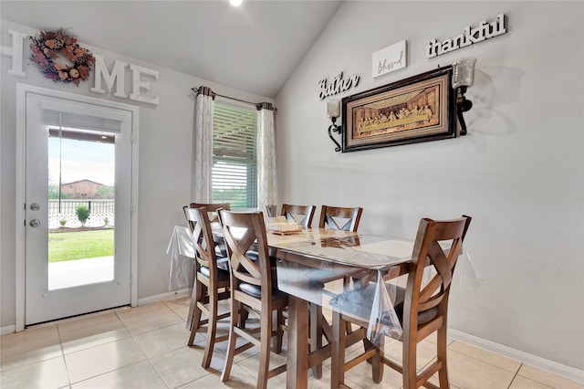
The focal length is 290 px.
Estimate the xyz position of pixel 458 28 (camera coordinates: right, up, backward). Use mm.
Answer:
(1375, 1368, -2379)

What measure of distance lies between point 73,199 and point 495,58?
383 cm

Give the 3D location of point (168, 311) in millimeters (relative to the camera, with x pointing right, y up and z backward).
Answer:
(-1258, -1193, -2932)

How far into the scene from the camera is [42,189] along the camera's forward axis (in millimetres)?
2596

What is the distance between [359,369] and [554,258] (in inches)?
60.1

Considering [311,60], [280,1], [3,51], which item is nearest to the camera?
[3,51]

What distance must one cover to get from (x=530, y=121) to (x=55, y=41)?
3.91 m

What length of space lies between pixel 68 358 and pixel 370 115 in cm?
328

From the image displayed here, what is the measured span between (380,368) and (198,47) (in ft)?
11.4

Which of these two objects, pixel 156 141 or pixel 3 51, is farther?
pixel 156 141

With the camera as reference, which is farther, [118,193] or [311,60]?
[311,60]

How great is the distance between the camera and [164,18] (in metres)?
2.87

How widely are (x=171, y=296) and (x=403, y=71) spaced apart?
3428 mm

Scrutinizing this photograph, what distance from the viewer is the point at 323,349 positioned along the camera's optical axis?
1.73 meters

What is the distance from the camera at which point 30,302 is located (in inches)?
100

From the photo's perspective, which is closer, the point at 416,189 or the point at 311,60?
the point at 416,189

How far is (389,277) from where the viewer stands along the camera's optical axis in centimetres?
122

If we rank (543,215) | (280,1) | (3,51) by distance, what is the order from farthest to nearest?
(280,1)
(3,51)
(543,215)

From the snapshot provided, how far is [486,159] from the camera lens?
2242mm

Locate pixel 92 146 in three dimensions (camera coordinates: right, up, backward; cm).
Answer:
(-198, 47, -286)

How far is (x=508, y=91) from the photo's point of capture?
2.14m

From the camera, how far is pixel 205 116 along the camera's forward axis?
11.2ft

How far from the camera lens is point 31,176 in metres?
2.54
